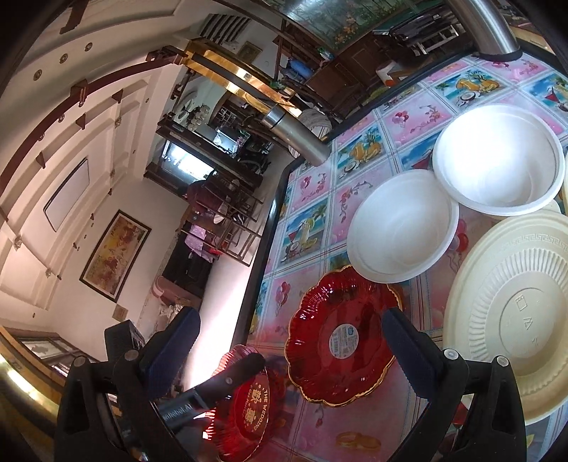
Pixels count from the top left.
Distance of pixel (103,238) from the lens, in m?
3.311 m.
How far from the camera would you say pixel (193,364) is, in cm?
260.8 cm.
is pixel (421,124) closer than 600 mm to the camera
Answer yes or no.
Yes.
